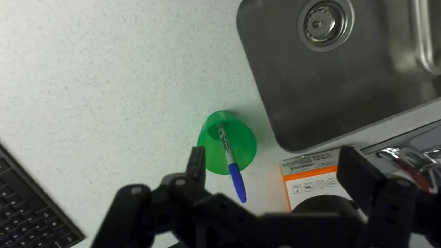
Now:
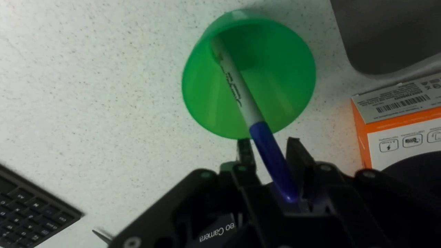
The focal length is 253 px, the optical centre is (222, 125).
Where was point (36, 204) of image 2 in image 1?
[54, 223]
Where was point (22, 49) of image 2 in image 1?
[97, 114]
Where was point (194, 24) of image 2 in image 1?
[198, 114]
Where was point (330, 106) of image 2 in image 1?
[268, 166]
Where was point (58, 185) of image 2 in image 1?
[76, 209]
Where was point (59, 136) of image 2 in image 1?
[95, 170]
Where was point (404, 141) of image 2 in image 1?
[304, 187]
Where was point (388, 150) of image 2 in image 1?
[297, 192]
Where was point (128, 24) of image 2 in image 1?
[163, 109]
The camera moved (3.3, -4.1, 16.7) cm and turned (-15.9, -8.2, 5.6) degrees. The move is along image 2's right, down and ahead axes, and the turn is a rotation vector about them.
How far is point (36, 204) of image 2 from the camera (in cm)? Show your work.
Same point in image 1: (54, 223)
Lens distortion: small
Corrected for the turn = (54, 223) rotated by (15.9, 8.2, -5.6) degrees = (117, 156)
Parallax in x = 117 - 36 = 81 px
Pixels from centre = 117 - 222 = -105 px
Depth = (focal length * move right - pixels from centre * move ahead) / parallax = (253 * 3.3 - (-105) * 16.7) / 81 = (834.9 - (-1753.5)) / 81 = 2588.4 / 81 = 32.0 cm
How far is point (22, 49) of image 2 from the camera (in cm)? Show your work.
Same point in image 1: (97, 114)
Lens distortion: small
Corrected for the turn = (97, 114) rotated by (15.9, 8.2, -5.6) degrees = (131, 54)
Parallax in x = 131 - 22 = 109 px
Pixels from centre = 131 - 222 = -91 px
Depth = (focal length * move right - pixels from centre * move ahead) / parallax = (253 * 3.3 - (-91) * 16.7) / 109 = (834.9 - (-1519.7)) / 109 = 2354.6 / 109 = 21.6 cm
